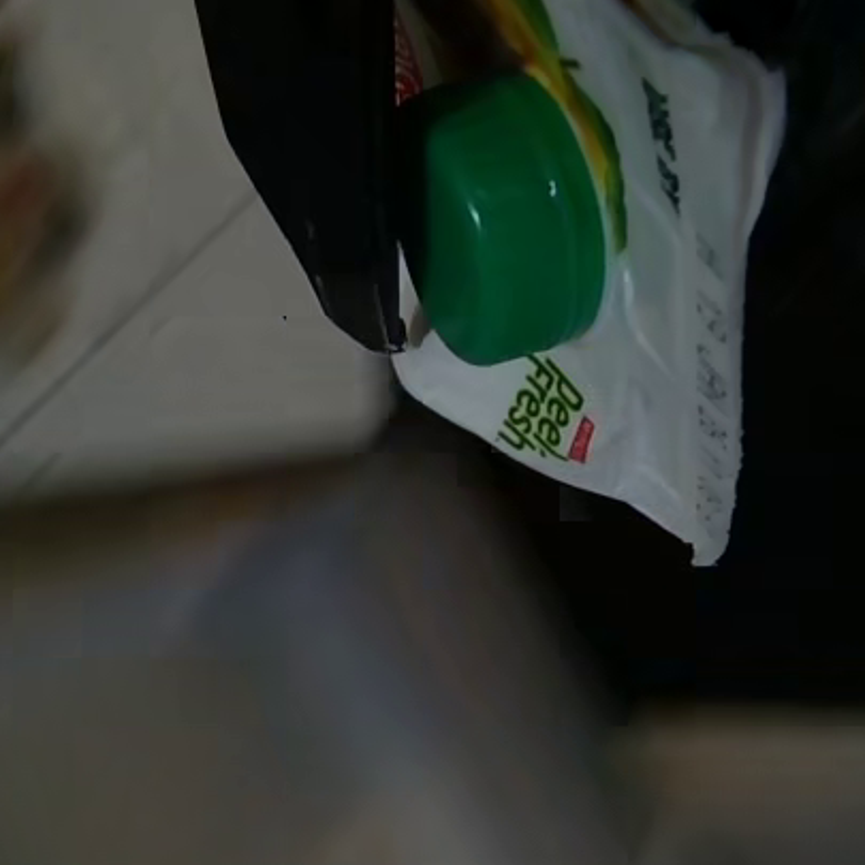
- Is the green cap's width bigger than 2.9 centimetres? Return a boolean.
= false
- How far from the camera would you say the green cap is? I need it in cm.
= 7.0
